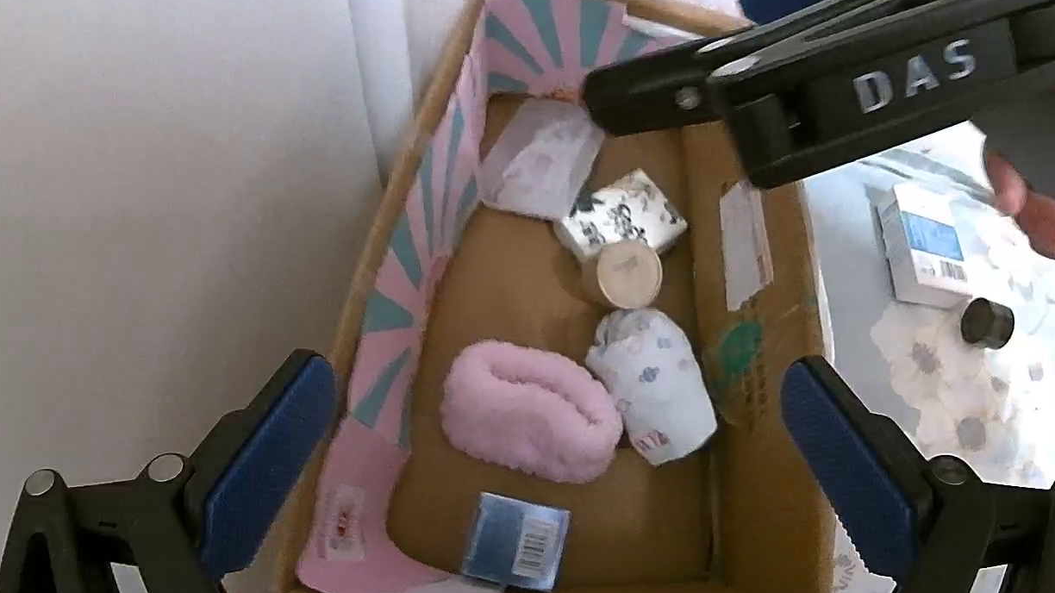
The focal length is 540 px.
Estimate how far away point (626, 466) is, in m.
0.26
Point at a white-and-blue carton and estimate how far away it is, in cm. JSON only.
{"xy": [922, 248], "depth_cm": 35.0}
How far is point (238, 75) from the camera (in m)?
0.20
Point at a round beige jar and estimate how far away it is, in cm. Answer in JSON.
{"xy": [629, 274], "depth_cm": 26.8}
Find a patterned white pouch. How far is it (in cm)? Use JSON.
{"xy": [659, 382], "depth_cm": 21.8}
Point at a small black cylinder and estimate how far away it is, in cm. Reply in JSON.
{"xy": [987, 321], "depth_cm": 31.3}
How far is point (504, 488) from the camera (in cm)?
24.3
